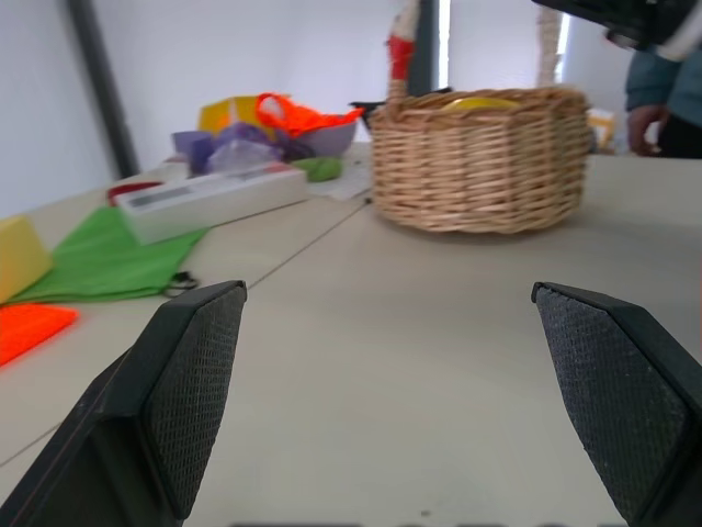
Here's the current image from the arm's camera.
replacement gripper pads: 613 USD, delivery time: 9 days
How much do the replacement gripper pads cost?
The replacement gripper pads cost 613 USD.
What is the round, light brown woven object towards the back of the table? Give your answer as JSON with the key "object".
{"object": "wicker basket"}
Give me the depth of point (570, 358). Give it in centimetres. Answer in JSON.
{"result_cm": 8.6}
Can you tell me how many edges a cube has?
A cube has 12 edges.
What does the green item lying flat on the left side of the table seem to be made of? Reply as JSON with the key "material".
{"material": "fabric"}
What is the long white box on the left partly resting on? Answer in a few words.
A green cloth
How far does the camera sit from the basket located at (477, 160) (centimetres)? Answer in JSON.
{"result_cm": 33.3}
